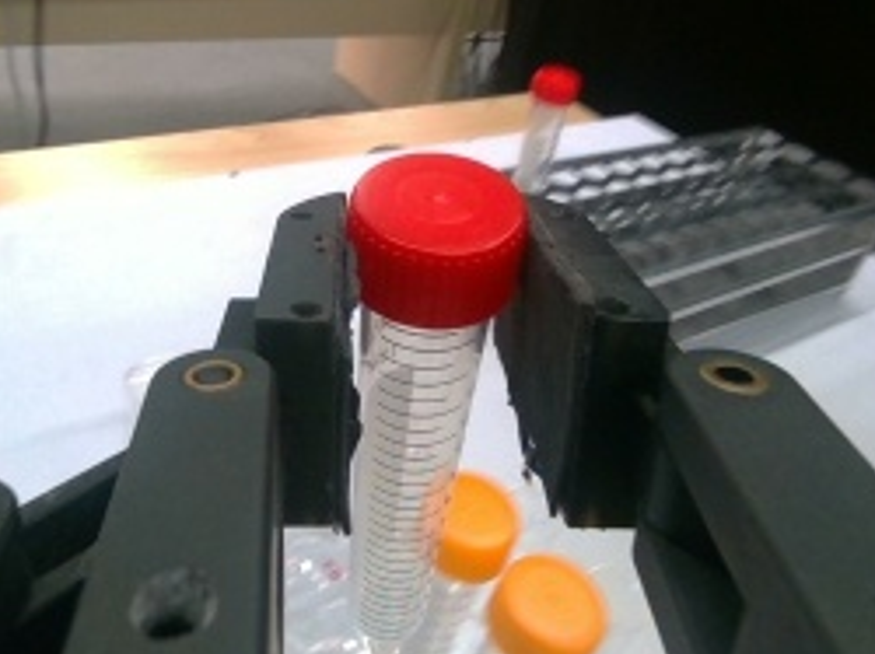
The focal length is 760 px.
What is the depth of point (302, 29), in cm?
175.9
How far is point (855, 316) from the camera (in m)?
0.468
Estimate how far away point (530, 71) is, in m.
1.583
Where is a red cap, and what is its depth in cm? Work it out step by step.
Pixel: (435, 215)
Edges: (351, 241), (523, 241)
Apparent size = 523 - 351 = 172 px
Physical size ≈ 2.1 cm
Distance = focal length · physical size / apparent size = 760 · 2.1 / 172 = 9.3 cm
